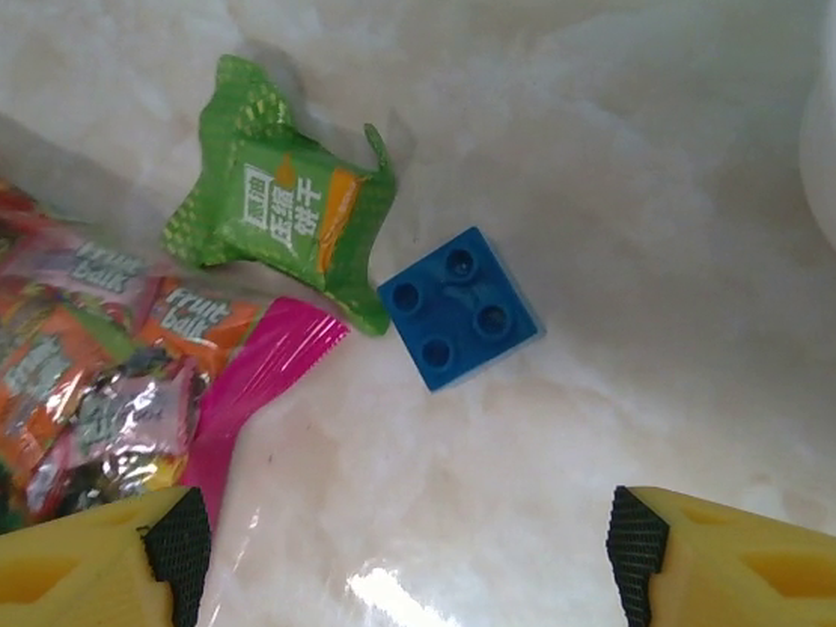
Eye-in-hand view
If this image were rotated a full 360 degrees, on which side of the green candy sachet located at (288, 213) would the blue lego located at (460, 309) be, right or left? right
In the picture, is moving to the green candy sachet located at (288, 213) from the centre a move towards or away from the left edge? towards
